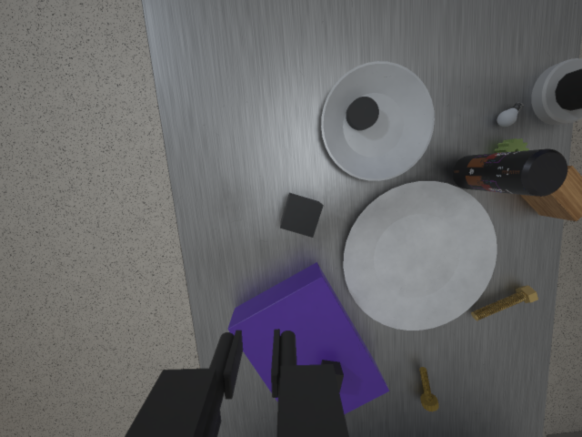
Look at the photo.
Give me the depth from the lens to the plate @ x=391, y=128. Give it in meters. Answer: Roughly 0.414 meters.
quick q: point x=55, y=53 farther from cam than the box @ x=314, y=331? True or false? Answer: True
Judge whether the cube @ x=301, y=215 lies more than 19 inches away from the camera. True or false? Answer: False
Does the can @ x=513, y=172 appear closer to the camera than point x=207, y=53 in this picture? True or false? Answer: True
